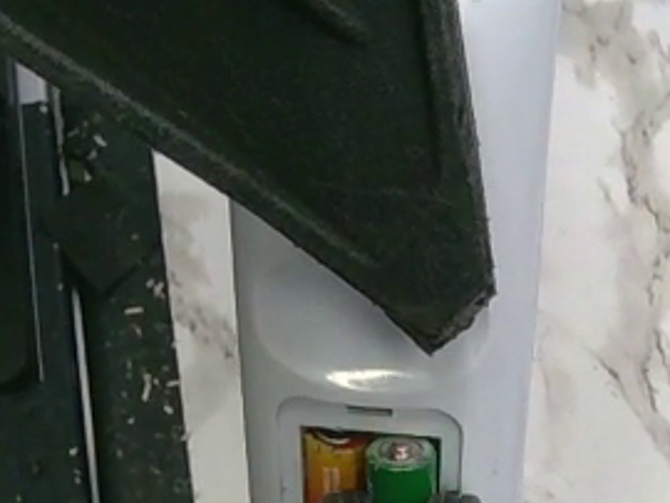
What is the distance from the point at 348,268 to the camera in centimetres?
11.9

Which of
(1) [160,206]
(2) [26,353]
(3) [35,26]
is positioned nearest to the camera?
(3) [35,26]

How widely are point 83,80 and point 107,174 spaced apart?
265mm

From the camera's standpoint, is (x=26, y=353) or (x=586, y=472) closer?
(x=586, y=472)

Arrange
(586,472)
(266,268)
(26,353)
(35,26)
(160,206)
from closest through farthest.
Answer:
(35,26), (266,268), (586,472), (26,353), (160,206)

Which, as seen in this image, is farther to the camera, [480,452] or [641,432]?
[641,432]

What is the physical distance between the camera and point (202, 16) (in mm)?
114

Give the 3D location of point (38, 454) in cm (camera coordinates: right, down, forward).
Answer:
(-9.5, 6.6, 31.9)

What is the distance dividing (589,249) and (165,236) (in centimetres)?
14.9

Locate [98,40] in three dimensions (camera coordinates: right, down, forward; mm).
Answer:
(-26, -23, 116)

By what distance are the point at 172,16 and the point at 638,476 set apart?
246 mm

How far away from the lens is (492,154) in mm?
125

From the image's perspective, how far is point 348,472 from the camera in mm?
138

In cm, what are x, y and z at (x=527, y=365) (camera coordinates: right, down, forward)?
(2.8, 1.6, 13.9)

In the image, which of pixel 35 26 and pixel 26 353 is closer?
pixel 35 26

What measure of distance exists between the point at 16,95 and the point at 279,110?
0.926ft

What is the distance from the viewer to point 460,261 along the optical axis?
0.117 meters

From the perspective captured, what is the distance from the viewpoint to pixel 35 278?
344 mm

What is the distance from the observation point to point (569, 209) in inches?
13.88

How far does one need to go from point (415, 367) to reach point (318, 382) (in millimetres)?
14

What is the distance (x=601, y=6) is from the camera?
0.394m

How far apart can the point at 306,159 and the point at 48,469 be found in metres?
0.233

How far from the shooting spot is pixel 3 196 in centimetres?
35.5
